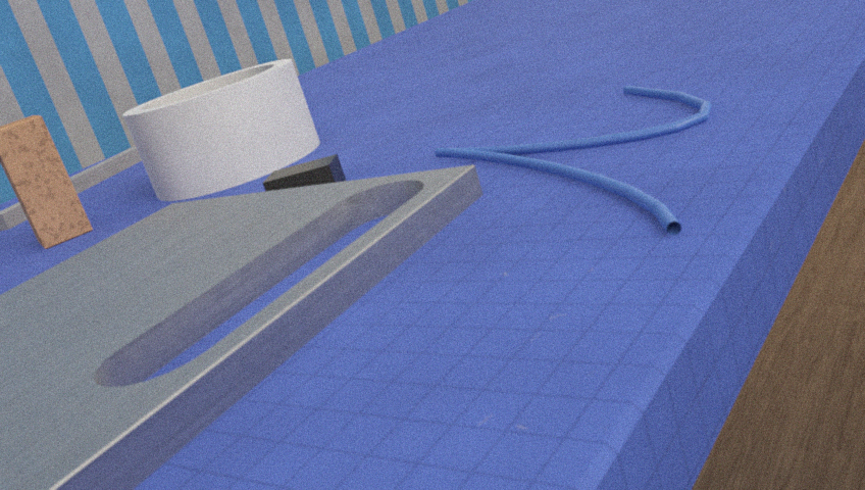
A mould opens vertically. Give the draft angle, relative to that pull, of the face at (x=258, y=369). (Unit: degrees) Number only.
0
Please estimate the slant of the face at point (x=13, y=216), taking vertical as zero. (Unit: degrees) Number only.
0
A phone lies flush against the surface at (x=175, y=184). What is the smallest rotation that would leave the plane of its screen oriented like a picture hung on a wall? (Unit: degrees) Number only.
0
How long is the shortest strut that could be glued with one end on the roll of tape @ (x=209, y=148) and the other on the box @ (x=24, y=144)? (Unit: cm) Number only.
3.9
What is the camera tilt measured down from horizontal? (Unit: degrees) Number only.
19
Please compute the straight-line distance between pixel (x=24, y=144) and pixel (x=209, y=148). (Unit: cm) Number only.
8.7
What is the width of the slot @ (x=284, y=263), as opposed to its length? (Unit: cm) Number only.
3.4
